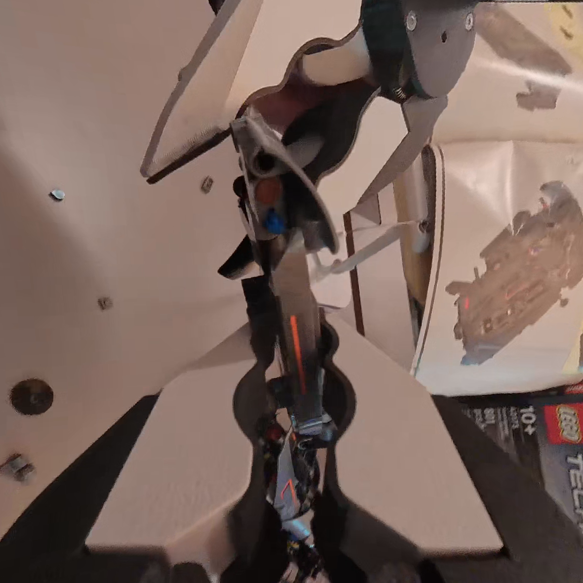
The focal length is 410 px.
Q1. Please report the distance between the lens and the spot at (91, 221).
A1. 33.5 cm

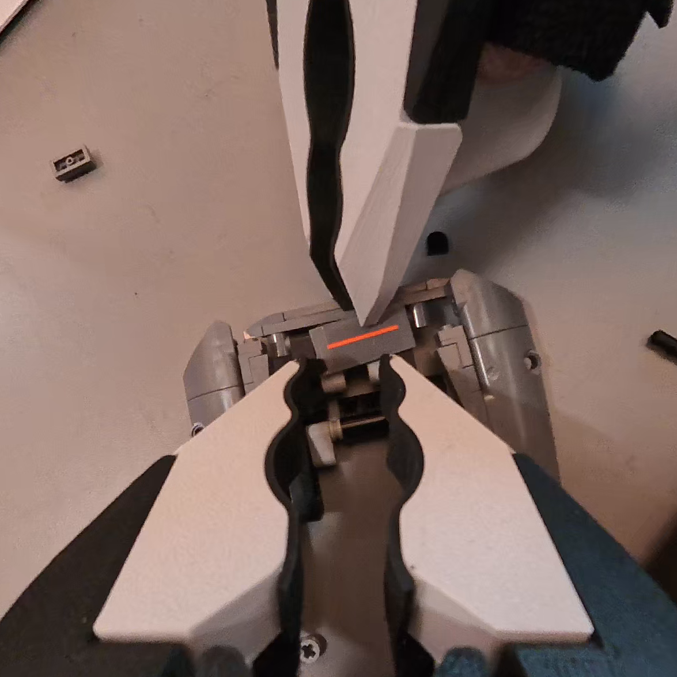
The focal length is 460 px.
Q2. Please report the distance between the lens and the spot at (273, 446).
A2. 9.4 cm

